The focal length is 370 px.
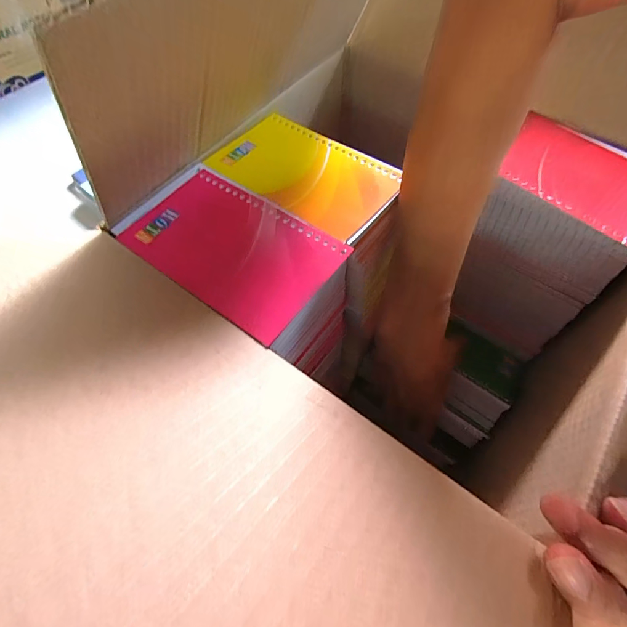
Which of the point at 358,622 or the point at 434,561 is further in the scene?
the point at 434,561

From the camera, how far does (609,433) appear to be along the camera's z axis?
0.17m

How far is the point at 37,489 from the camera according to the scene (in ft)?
0.35

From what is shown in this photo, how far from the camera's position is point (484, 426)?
0.34 metres

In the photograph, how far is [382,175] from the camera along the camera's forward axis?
0.26 metres

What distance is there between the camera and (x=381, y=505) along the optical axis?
138 mm

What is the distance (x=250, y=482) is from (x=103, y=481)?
0.151ft

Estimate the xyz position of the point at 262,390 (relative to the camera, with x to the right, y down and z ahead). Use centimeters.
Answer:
(-2.3, 3.5, 16.7)

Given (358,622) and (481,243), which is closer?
(358,622)

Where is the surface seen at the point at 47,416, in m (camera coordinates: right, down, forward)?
(-0.091, 0.035, 0.127)

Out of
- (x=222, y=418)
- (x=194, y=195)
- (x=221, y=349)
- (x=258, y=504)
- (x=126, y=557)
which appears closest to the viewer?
(x=126, y=557)

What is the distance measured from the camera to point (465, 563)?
12.9 centimetres

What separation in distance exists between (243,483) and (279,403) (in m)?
0.04

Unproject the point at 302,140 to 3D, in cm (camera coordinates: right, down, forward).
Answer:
(-0.8, -13.3, 28.6)

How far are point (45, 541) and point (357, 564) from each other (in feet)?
0.29

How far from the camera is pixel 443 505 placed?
0.14 metres

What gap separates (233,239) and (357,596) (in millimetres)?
191

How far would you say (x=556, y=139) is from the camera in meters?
0.27

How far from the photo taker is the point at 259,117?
29.9cm

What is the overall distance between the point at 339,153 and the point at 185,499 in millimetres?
246

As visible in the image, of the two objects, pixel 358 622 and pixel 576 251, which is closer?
pixel 358 622

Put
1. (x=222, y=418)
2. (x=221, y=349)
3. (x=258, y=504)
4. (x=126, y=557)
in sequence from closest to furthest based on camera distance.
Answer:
1. (x=126, y=557)
2. (x=258, y=504)
3. (x=222, y=418)
4. (x=221, y=349)

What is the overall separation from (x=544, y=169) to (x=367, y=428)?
0.720 ft
